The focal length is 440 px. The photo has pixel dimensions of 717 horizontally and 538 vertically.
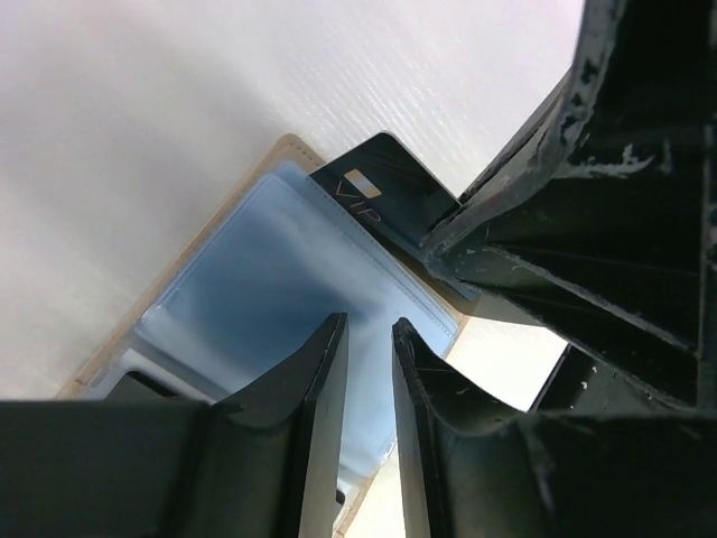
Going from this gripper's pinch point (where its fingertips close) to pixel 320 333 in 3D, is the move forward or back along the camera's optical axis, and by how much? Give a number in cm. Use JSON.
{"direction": "back", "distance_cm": 2.8}

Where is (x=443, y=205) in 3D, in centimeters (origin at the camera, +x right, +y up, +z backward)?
(2.1, 1.7, -11.8)

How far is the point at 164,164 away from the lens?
0.442 feet

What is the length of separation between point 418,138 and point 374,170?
62mm

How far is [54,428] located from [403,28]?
18.1 centimetres

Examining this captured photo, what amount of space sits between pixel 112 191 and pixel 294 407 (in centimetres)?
9.6

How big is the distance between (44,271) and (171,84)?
67 mm

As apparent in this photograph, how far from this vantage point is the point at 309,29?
156 mm

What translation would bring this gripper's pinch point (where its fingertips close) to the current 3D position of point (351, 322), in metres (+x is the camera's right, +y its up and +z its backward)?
(-0.006, 0.001, -0.007)

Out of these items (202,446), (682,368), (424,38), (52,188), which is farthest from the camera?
(424,38)

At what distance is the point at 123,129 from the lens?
13.0 centimetres

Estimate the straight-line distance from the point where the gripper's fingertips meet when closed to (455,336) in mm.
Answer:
49

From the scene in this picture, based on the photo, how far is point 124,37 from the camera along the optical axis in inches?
5.13

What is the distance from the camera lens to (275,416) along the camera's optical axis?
6.7cm

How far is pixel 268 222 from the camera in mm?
144

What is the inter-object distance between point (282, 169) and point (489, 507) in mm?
128

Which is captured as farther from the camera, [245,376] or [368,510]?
[368,510]

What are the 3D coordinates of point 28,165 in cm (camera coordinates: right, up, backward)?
(-9.3, 2.9, -12.0)

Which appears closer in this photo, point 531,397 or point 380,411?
point 380,411

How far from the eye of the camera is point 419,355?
104mm

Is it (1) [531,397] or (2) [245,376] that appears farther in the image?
(1) [531,397]

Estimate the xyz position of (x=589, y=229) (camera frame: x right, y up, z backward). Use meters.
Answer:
(0.043, 0.008, -0.084)

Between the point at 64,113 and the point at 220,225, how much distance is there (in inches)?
2.07

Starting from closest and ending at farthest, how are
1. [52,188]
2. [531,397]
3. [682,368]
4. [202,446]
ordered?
[202,446]
[682,368]
[52,188]
[531,397]

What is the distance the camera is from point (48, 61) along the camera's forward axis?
0.122 metres

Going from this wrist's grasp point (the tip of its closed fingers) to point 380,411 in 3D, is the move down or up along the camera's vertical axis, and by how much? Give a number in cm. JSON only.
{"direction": "down", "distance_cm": 3.3}

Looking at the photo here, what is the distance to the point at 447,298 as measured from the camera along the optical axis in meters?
0.173
